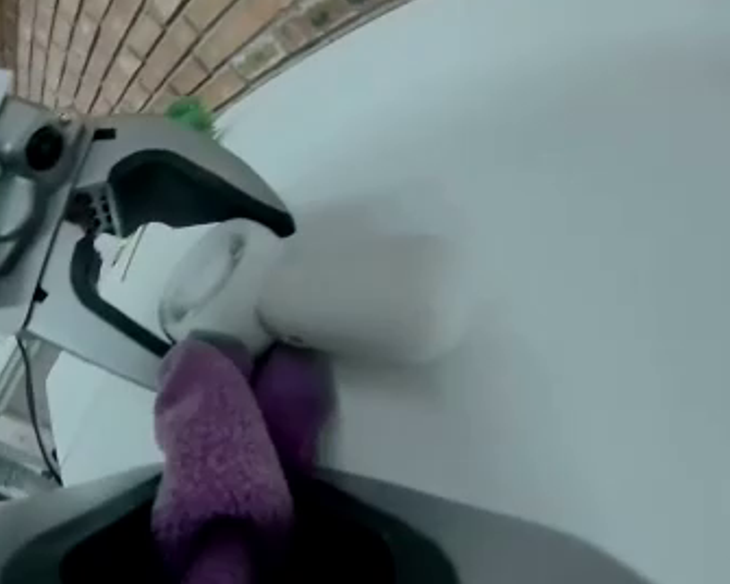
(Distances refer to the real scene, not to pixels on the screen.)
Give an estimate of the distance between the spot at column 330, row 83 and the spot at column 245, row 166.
0.229m
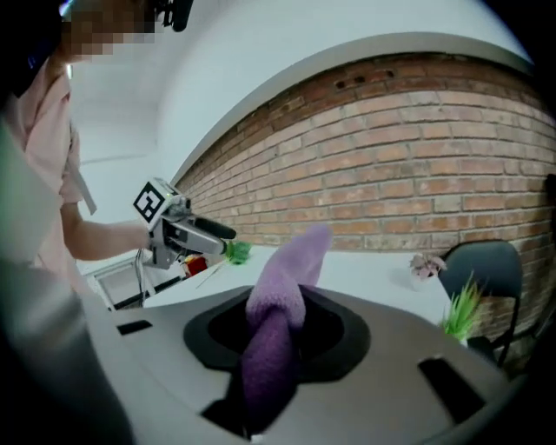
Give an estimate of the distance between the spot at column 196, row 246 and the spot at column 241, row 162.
0.627m
